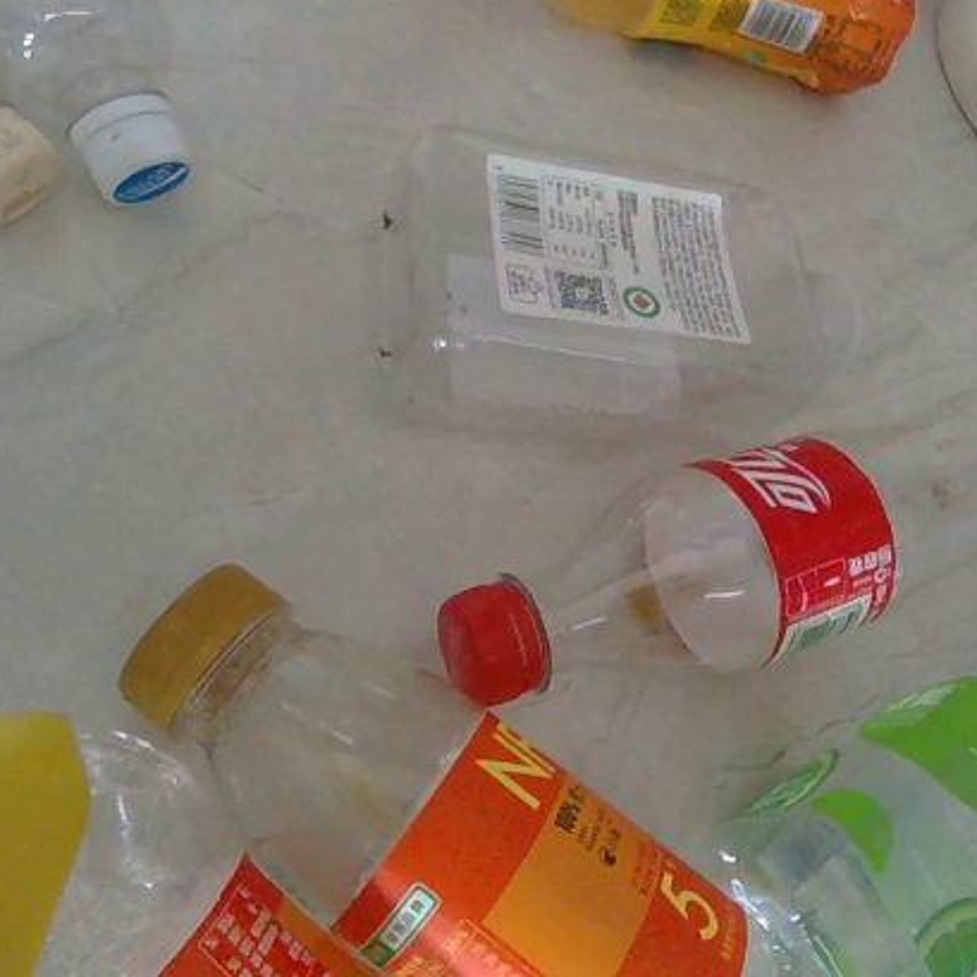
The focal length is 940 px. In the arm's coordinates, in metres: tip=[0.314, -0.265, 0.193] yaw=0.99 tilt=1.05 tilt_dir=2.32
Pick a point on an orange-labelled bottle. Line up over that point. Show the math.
Orange-labelled bottle: pixel (512, 863)
Spot straight below the gripper: (315, 875)
Error right in the picture ≈ 0.037 m
Error up in the picture ≈ 0.003 m
Picture right, in the arm's axes = (cos(yaw), sin(yaw)) = (cos(0.99), sin(0.99)) = (0.549, 0.836)
Picture up, in the arm's axes = (-sin(yaw), cos(yaw)) = (-0.836, 0.549)
Move = error right × picture right + error up × picture up = 0.037 × (0.549, 0.836) + 0.003 × (-0.836, 0.549) = (0.018, 0.033) m
Target = tip + move = (0.314, -0.265) + (0.018, 0.033) = (0.332, -0.232) m
Distance to move = √(0.018² + 0.033²) = 0.038 m
Lined up already (within 0.02 m)? 0.038 ≥ 0.02, so no
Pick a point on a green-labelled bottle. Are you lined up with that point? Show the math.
Green-labelled bottle: pixel (947, 751)
Spot straight below the gripper: (315, 875)
Error right in the picture ≈ 0.160 m
Error up in the picture ≈ 0.032 m
Picture right, in the arm's axes = (cos(yaw), sin(yaw)) = (cos(0.99), sin(0.99)) = (0.549, 0.836)
Picture up, in the arm's axes = (-sin(yaw), cos(yaw)) = (-0.836, 0.549)
Move = error right × picture right + error up × picture up = 0.160 × (0.549, 0.836) + 0.032 × (-0.836, 0.549) = (0.061, 0.151) m
Target = tip + move = (0.314, -0.265) + (0.061, 0.151) = (0.375, -0.114) m
Distance to move = √(0.061² + 0.151²) = 0.163 m
Lined up (within 0.02 m)? 0.163 ≥ 0.02, so no
